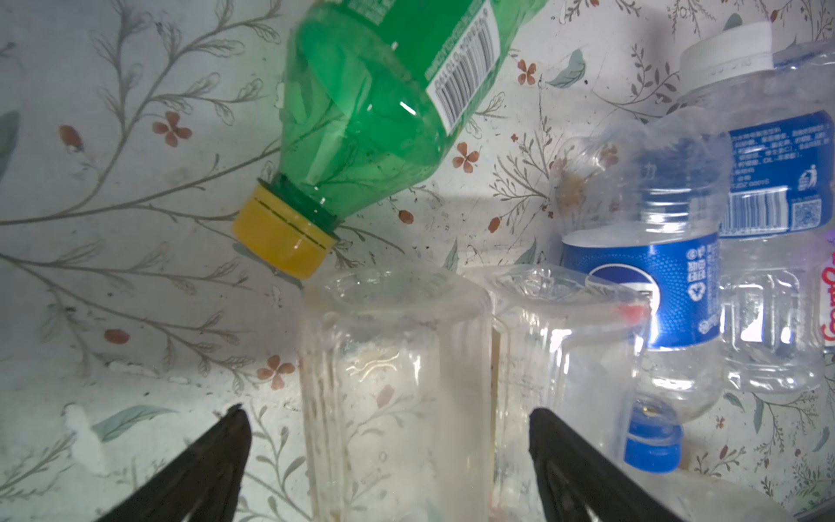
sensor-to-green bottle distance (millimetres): 77
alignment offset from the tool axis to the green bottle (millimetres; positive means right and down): -1, -96
